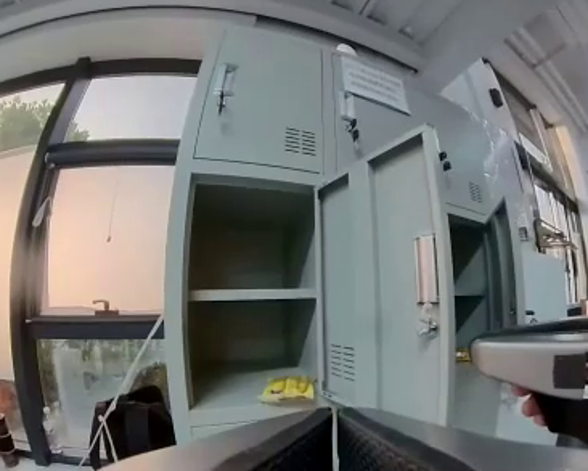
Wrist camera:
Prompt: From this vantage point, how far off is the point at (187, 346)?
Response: about 37.1cm

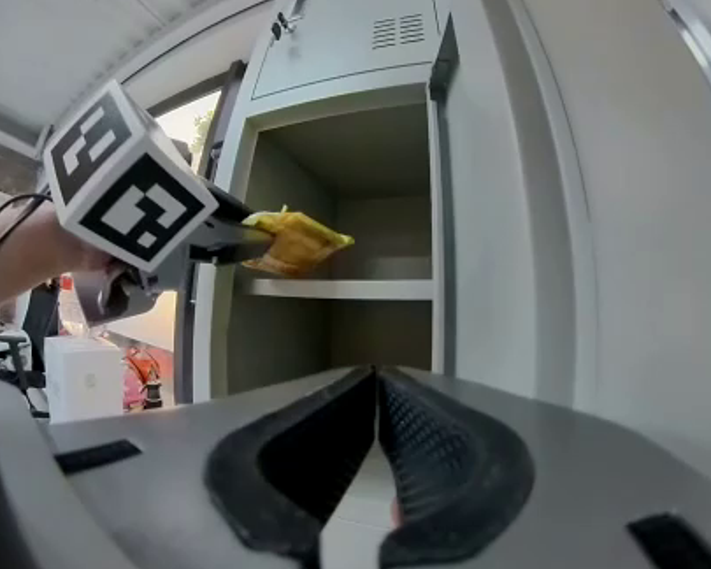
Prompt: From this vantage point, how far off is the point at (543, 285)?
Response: about 7.6cm

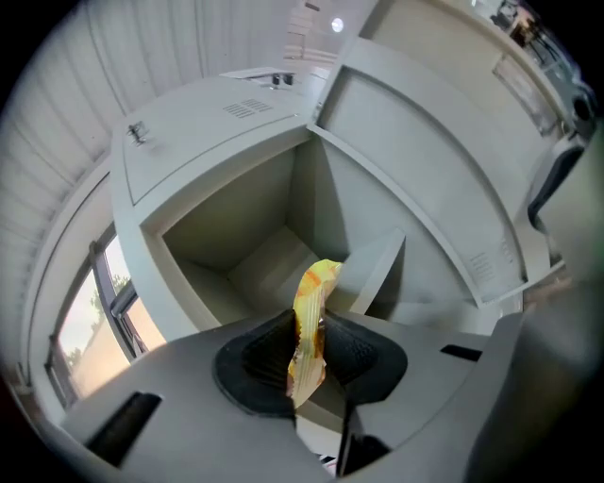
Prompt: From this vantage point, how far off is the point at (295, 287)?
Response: about 49.0cm

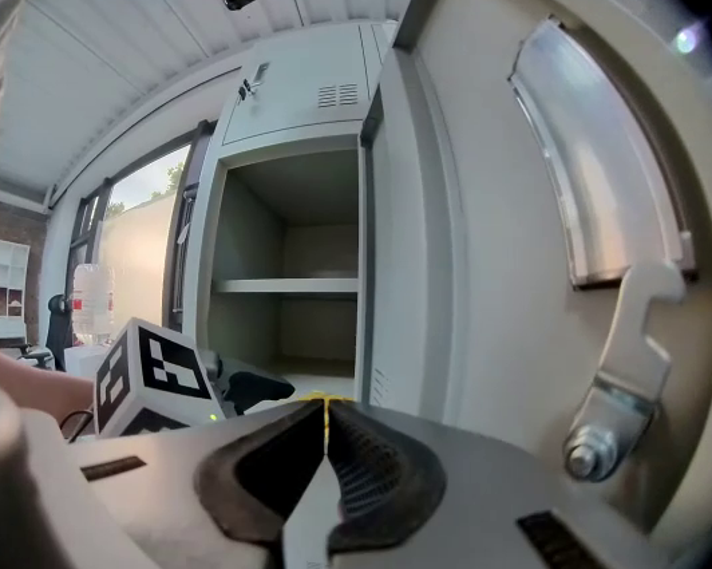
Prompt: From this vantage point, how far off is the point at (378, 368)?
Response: about 20.5cm

